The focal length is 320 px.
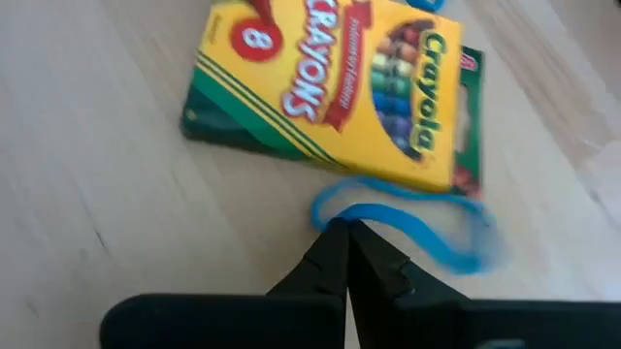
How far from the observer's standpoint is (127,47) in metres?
0.110

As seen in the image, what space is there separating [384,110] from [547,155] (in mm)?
87

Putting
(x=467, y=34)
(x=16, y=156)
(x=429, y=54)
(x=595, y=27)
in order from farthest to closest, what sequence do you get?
1. (x=595, y=27)
2. (x=467, y=34)
3. (x=429, y=54)
4. (x=16, y=156)

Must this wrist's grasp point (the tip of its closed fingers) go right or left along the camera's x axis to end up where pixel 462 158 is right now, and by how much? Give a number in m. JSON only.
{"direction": "right", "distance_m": 0.049}

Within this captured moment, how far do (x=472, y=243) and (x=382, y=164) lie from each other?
0.052m

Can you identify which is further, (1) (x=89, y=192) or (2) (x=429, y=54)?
(2) (x=429, y=54)

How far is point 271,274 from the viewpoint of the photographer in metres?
0.107

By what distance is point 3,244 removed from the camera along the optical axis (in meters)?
0.092

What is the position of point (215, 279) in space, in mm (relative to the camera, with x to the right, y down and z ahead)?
(-32, 34, 103)

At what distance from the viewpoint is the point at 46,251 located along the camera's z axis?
94mm

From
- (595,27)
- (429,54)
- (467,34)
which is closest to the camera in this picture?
(429,54)

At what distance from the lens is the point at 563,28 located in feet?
0.523

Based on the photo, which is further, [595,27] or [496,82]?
[595,27]

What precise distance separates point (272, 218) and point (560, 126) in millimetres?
141

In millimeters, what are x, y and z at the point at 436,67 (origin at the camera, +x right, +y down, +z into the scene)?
(48, -43, 123)

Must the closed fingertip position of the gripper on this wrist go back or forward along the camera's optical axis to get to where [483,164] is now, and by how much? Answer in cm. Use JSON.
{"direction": "forward", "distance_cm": 2.3}

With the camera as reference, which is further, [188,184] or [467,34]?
[467,34]

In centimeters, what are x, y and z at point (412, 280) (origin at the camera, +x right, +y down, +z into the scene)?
(2.0, 2.1, 6.4)

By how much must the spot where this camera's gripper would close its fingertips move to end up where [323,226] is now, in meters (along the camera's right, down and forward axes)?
(-0.006, -0.001, 0.004)

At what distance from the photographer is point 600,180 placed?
146mm

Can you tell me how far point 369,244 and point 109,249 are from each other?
80mm

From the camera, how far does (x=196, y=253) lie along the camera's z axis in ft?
0.338

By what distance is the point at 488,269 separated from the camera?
0.408ft

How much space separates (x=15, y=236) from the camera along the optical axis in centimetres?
9.3

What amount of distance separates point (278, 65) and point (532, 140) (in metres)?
0.118

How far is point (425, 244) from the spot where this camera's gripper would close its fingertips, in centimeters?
3.5

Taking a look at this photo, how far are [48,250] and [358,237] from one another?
3.68 inches
